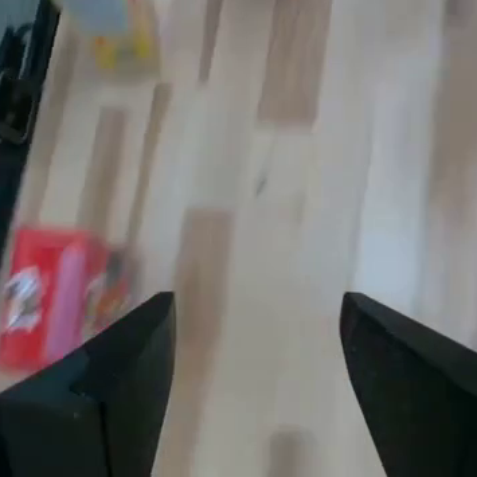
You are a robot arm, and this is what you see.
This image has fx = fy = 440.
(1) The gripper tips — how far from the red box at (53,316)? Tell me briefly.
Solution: 140 millimetres from the fingertips.
